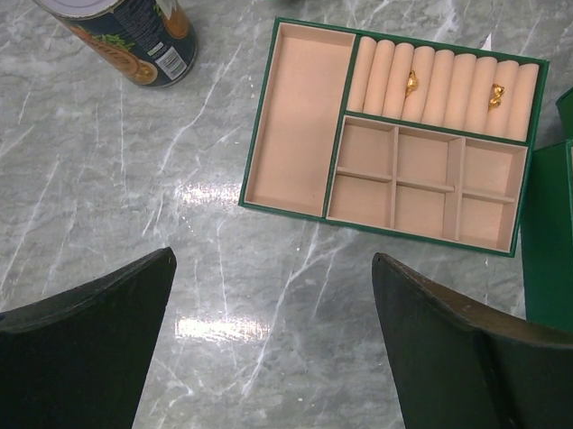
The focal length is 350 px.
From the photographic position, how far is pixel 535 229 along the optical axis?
0.890ft

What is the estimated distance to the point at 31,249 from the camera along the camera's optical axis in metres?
0.31

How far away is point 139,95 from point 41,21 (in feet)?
0.38

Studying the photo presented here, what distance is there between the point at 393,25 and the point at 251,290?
256 mm

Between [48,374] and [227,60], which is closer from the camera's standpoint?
[48,374]

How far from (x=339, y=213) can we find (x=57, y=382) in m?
0.24

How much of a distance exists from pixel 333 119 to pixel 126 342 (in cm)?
24.4

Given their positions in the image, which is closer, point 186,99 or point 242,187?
point 242,187

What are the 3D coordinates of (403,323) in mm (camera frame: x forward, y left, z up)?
(108, -36, -33)

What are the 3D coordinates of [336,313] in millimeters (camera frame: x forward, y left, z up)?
(294, -41, -82)

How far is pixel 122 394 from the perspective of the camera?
10.4 centimetres

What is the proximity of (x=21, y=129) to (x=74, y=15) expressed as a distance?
0.17 m

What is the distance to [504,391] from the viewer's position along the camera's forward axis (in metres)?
0.06

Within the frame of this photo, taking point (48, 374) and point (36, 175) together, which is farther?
point (36, 175)

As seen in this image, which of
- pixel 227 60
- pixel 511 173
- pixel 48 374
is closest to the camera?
pixel 48 374

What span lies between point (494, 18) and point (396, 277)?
0.29 metres

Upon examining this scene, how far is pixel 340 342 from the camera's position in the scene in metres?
0.29

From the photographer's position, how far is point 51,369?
73 mm

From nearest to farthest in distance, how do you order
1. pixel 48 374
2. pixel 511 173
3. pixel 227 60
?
pixel 48 374 → pixel 511 173 → pixel 227 60

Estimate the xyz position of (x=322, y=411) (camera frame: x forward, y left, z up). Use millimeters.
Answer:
(292, -30, -165)

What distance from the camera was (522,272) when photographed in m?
0.29

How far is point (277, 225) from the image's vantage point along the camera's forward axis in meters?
0.30

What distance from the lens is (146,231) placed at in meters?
0.30
